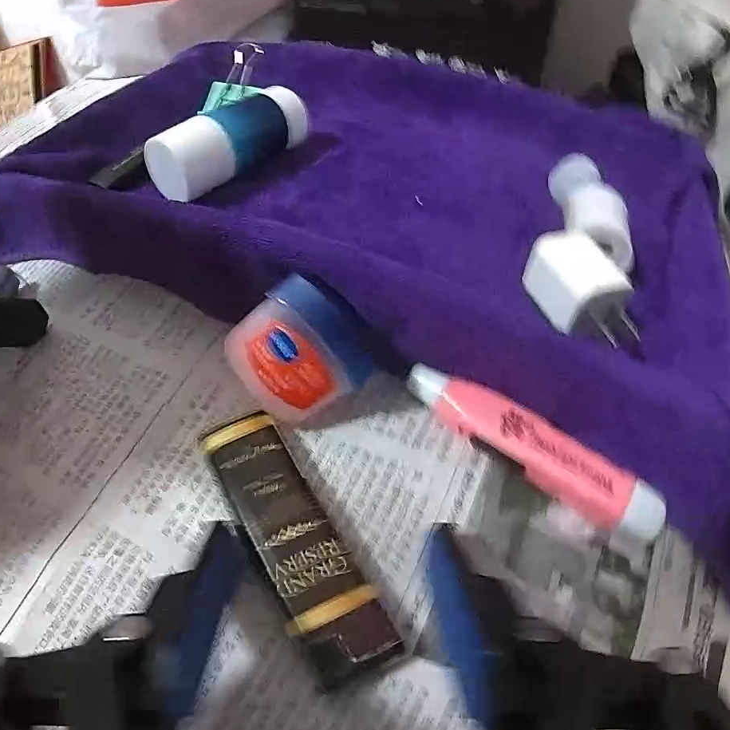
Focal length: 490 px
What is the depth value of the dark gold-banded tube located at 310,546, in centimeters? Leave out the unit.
12
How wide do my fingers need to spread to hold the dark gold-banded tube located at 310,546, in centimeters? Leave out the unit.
2
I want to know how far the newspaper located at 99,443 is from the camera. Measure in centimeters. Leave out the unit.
14
